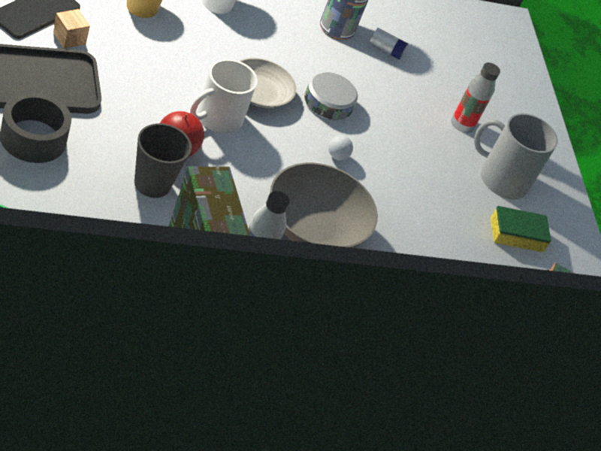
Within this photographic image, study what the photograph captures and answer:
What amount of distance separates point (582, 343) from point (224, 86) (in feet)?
2.827

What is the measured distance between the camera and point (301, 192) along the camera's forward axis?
196.3cm

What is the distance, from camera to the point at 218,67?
200.0 centimetres

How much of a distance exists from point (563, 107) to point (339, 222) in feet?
6.263

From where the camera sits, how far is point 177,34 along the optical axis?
7.022 feet

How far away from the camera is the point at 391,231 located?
1.982m

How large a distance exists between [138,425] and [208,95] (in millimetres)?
685

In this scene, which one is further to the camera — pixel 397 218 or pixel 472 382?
pixel 397 218

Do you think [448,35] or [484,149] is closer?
[484,149]

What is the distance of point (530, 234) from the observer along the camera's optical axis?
2022 mm

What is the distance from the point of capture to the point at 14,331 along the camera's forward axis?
1265 millimetres

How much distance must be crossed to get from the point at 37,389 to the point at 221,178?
0.334m

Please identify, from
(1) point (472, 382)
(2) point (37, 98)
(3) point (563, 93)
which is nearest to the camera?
(1) point (472, 382)

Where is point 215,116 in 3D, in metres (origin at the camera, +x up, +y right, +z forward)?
(0.169, -0.131, 1.993)

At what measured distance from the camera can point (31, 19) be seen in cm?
204.9

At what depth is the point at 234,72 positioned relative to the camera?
201.8 cm

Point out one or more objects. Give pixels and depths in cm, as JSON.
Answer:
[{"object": "mug", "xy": [514, 159], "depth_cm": 205.0}, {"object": "battery", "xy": [388, 43], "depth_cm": 224.5}]

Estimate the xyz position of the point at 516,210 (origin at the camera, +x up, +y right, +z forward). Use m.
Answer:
(0.023, 0.345, 2.049)
